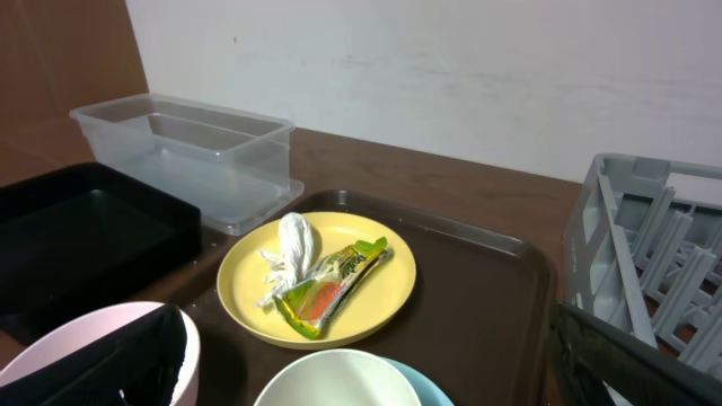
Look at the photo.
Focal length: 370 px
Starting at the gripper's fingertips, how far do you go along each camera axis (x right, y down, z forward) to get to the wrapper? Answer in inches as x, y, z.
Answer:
(-1.6, 2.1, 8.7)
